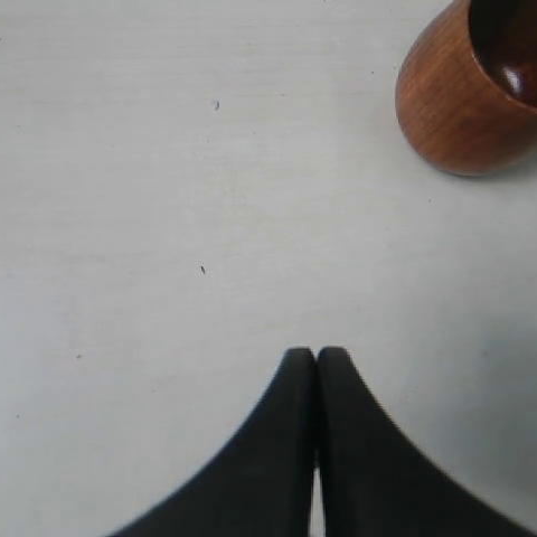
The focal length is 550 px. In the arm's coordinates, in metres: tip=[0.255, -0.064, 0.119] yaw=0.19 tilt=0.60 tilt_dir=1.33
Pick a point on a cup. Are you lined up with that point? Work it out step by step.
Cup: at (465, 78)
Going straight down, the gripper lands at: (233, 367)
Gap right in the picture ≈ 0.077 m
Gap up in the picture ≈ 0.111 m
Picture right, in the arm's axes = (cos(yaw), sin(yaw)) = (cos(0.19), sin(0.19)) = (0.982, 0.189)
Picture up, in the arm's axes = (-sin(yaw), cos(yaw)) = (-0.189, 0.982)
Move = gap right × picture right + gap up × picture up = 0.077 × (0.982, 0.189) + 0.111 × (-0.189, 0.982) = (0.055, 0.124) m
Goal = tip + move = (0.255, -0.064) + (0.055, 0.124) = (0.310, 0.060) m
Length of the move = √(0.055² + 0.124²) = 0.136 m
Lined up (within 0.02 m)? 0.136 ≥ 0.02, so no
